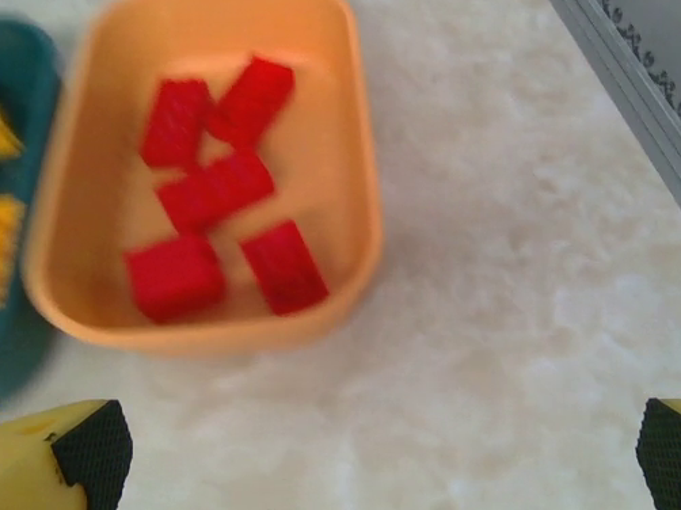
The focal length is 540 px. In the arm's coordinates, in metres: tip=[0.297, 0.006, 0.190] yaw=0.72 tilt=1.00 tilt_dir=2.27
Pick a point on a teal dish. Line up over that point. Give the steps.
Teal dish: pixel (10, 44)
Going straight down, the gripper lands at: (372, 505)
Gap right in the image ~ -0.229 m
Gap up in the image ~ 0.255 m
Image right, in the arm's axes = (cos(yaw), sin(yaw)) = (cos(0.72), sin(0.72)) = (0.752, 0.659)
Image up, in the arm's axes = (-sin(yaw), cos(yaw)) = (-0.659, 0.752)
Move = gap right * image right + gap up * image up = -0.229 * (0.752, 0.659) + 0.255 * (-0.659, 0.752) = (-0.340, 0.041) m
Target = tip + move = (0.297, 0.006) + (-0.340, 0.041) = (-0.043, 0.047) m
Distance to move = sqrt((-0.340)**2 + 0.041**2) = 0.342 m
Lined up already (within 0.02 m)? 0.342 >= 0.02, so no
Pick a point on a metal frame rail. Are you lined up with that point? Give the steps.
Metal frame rail: pixel (654, 98)
Going straight down, the gripper lands at: (372, 505)
Gap right in the image ~ 0.228 m
Gap up in the image ~ 0.290 m
Image right, in the arm's axes = (cos(yaw), sin(yaw)) = (cos(0.72), sin(0.72)) = (0.752, 0.659)
Image up, in the arm's axes = (-sin(yaw), cos(yaw)) = (-0.659, 0.752)
Move = gap right * image right + gap up * image up = 0.228 * (0.752, 0.659) + 0.290 * (-0.659, 0.752) = (-0.020, 0.368) m
Target = tip + move = (0.297, 0.006) + (-0.020, 0.368) = (0.277, 0.374) m
Distance to move = sqrt((-0.020)**2 + 0.368**2) = 0.369 m
Lined up (within 0.02 m)? 0.369 >= 0.02, so no
